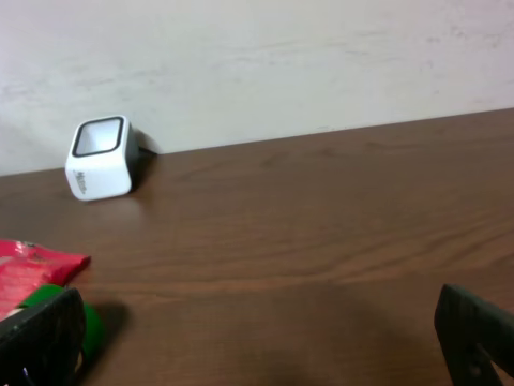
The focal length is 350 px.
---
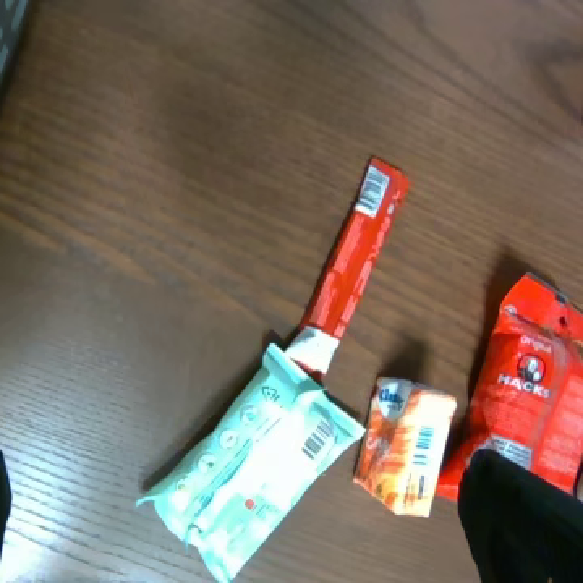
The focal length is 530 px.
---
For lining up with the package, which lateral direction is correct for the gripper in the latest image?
right
